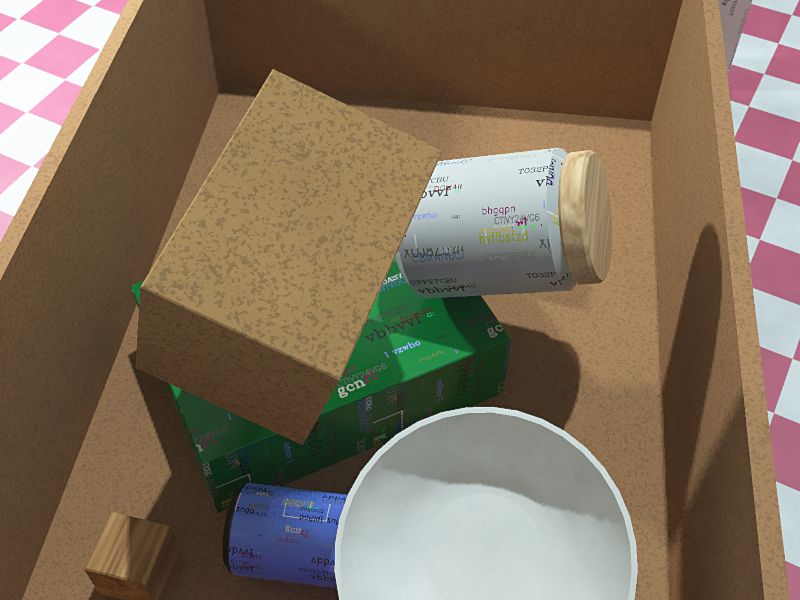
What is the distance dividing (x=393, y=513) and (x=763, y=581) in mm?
198

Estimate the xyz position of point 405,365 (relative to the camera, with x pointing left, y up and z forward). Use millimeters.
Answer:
(-3, -40, 598)

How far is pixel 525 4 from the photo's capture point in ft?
2.50

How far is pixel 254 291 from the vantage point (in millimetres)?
433

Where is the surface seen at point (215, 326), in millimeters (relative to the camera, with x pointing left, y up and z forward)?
(81, -12, 426)

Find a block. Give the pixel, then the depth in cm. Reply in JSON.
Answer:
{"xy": [133, 558], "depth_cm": 54.8}

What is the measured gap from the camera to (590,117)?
836mm

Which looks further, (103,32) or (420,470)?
(103,32)

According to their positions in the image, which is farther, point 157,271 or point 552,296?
point 552,296

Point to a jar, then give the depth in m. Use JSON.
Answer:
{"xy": [510, 226], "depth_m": 0.546}

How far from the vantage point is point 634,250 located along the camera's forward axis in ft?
2.43

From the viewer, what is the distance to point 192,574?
1.903ft

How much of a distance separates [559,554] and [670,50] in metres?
0.44

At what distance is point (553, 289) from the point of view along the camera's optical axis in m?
0.57

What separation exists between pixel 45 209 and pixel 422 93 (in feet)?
1.28

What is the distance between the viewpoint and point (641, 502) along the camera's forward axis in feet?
2.00

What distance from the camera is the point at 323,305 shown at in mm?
439

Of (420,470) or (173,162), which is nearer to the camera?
(420,470)

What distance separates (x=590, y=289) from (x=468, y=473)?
23.3 centimetres
